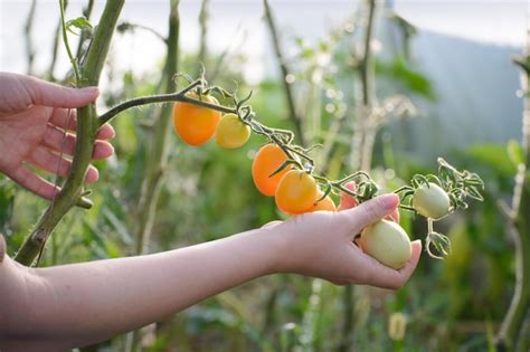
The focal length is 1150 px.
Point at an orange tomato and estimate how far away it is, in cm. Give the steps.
Location: (196, 120)
Edge pixels: (188, 143), (205, 95)
Apparent span = sqrt((205 - 188)^2 + (143 - 95)^2) = 51 px
Real span: about 5.2 cm
Distance from the camera = focal length * real span / apparent span = 1150 * 5.2 / 51 = 117.3 cm
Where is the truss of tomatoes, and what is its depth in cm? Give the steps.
Location: (308, 191)
Edge pixels: (173, 122), (448, 240)
Apparent span = sqrt((448 - 173)^2 + (240 - 122)^2) = 299 px
Real span: about 29.6 cm
Distance from the camera = focal length * real span / apparent span = 1150 * 29.6 / 299 = 113.8 cm
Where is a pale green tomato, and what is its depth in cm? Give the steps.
Location: (387, 244)
Edge pixels: (365, 228), (408, 259)
Apparent span = sqrt((408 - 365)^2 + (259 - 228)^2) = 53 px
Real span: about 5.3 cm
Distance from the camera = focal length * real span / apparent span = 1150 * 5.3 / 53 = 115.0 cm
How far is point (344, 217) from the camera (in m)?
1.137
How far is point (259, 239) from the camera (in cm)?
114.0
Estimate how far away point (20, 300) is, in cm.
105.5
